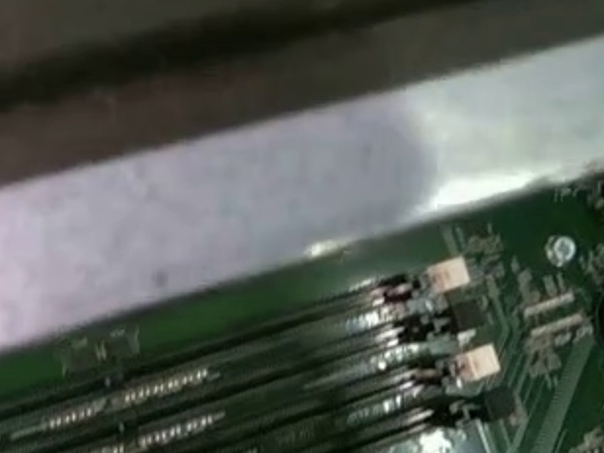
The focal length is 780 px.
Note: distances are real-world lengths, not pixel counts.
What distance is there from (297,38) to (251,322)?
0.496 feet

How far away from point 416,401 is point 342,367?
2.0 centimetres

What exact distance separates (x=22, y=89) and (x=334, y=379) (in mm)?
160

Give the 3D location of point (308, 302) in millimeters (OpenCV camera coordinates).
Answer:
(1, 18, 188)

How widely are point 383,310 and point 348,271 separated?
0.013 metres

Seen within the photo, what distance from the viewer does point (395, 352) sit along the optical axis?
189 millimetres

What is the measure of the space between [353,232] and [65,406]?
0.496ft

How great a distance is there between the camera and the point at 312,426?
0.600 ft

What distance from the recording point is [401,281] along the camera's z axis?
0.623 feet

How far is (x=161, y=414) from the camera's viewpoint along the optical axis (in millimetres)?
175

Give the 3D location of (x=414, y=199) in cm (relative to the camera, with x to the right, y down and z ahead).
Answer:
(0.5, -0.1, 3.7)

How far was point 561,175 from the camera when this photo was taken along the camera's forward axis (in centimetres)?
3.9

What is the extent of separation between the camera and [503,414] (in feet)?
0.583

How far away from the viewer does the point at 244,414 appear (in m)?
0.180

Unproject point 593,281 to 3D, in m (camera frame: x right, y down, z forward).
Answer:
(0.076, 0.014, 0.210)

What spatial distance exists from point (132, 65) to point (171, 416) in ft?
0.498

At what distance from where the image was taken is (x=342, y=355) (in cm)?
18.7

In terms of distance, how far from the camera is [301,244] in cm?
3.5
